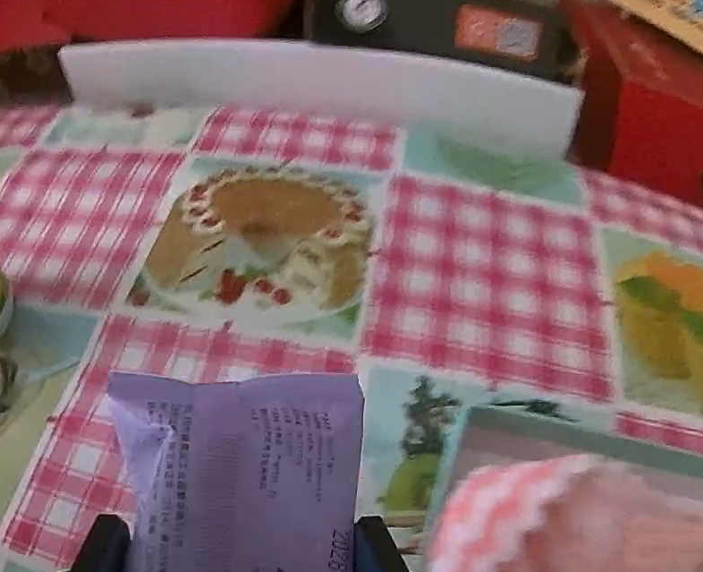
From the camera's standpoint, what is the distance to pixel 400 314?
0.840 ft

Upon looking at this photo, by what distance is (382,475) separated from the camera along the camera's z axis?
206 mm

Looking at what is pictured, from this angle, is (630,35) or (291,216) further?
(630,35)

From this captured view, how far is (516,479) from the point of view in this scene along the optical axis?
145 millimetres

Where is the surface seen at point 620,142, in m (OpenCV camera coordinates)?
(0.217, -0.120, 0.393)

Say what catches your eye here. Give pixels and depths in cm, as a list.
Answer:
- white board (312, 88): 38.5 cm
- black gauge box (428, 12): 34.7 cm

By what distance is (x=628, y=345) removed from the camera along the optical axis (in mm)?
254

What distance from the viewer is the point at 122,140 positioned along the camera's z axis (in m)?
0.336

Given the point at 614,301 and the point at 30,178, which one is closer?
the point at 614,301

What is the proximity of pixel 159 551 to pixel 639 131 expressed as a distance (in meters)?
0.439

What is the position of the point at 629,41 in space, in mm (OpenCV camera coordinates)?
(268, -234, 433)

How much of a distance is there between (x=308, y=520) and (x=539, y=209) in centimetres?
25.6

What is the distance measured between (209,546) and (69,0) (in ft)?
1.459

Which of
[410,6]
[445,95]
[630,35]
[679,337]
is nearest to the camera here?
[679,337]

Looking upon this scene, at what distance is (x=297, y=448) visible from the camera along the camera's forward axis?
0.377 feet

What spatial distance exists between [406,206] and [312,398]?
19.5 centimetres

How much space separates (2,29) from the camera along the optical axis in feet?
1.355

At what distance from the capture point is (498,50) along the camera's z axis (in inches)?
14.09
